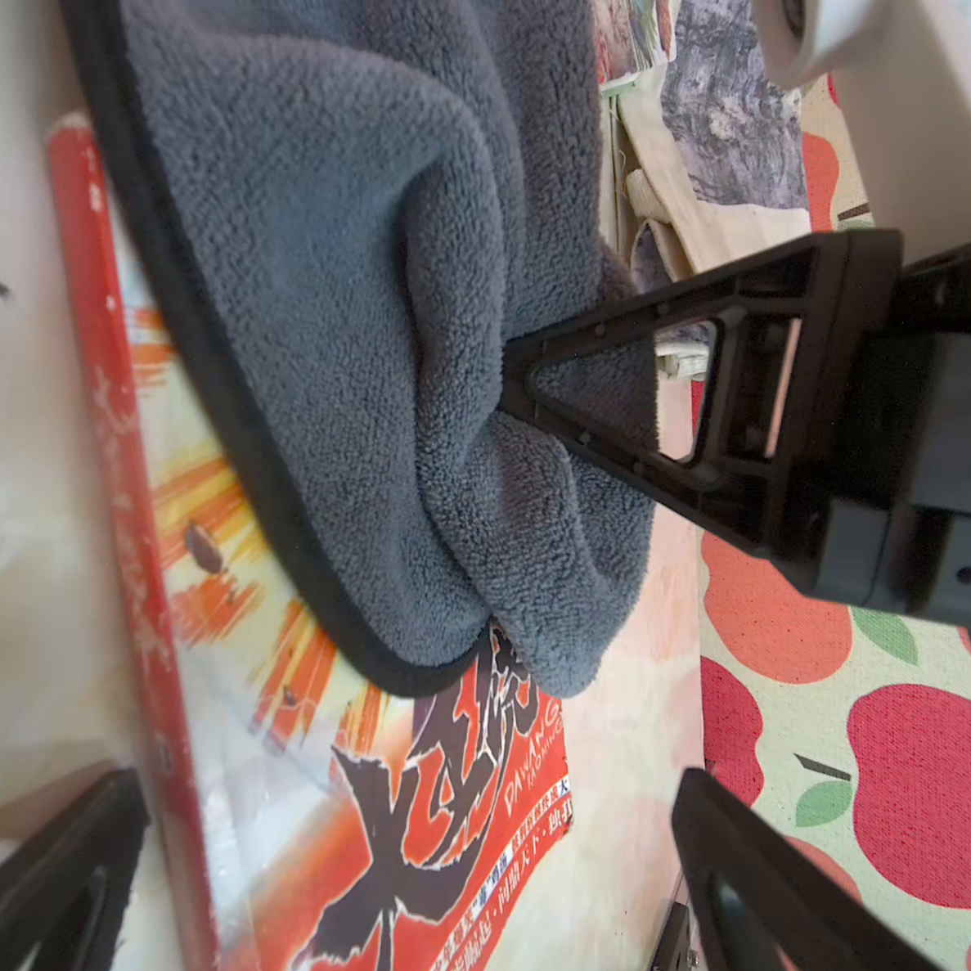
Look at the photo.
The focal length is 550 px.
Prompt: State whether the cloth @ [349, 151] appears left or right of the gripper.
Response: left

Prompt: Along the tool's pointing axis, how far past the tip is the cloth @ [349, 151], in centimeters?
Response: 4.8

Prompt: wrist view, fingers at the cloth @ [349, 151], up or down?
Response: up

